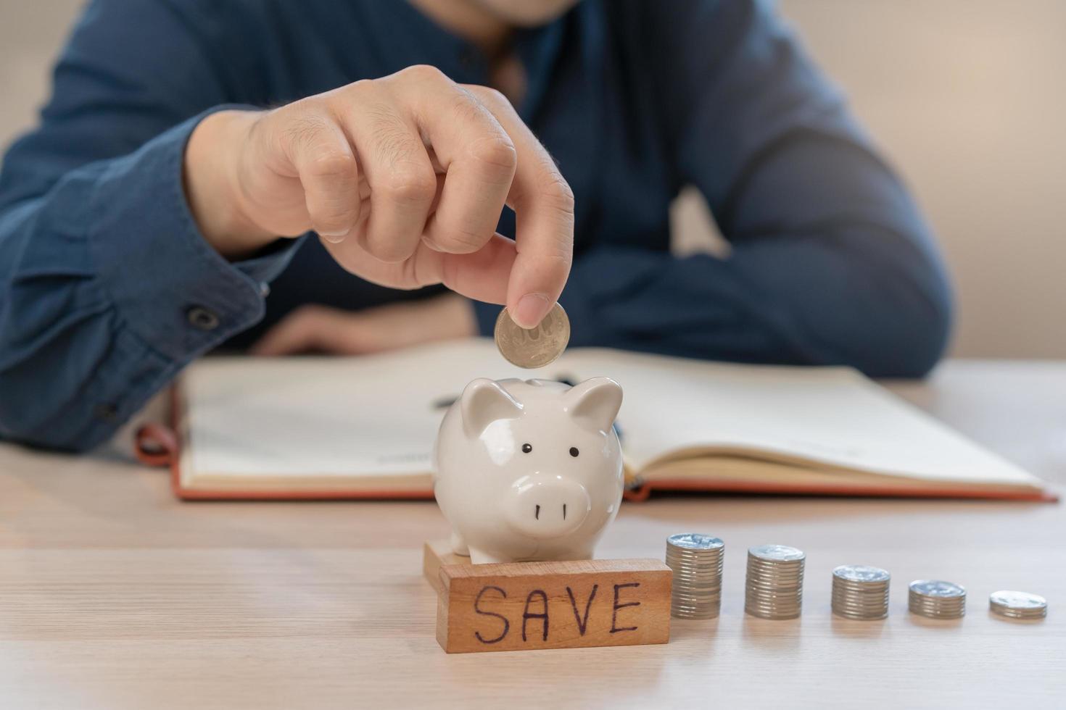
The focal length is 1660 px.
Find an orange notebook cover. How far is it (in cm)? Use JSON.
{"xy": [655, 429], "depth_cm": 63.9}
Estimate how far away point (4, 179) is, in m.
0.730
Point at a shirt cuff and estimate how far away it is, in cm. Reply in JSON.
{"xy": [172, 256], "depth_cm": 59.6}
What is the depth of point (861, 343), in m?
0.856
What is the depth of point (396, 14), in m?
0.892
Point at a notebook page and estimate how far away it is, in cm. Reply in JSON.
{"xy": [786, 416], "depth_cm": 69.5}
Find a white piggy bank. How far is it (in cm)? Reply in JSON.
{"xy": [530, 469], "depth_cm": 47.5}
